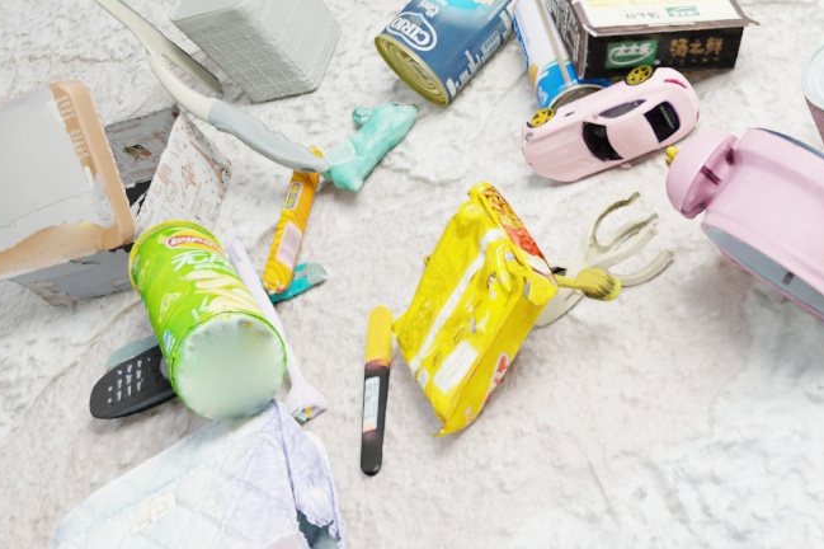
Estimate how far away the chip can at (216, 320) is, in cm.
78.9
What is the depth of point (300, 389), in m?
0.829
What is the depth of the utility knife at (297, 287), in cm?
89.0
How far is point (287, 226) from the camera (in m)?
0.887
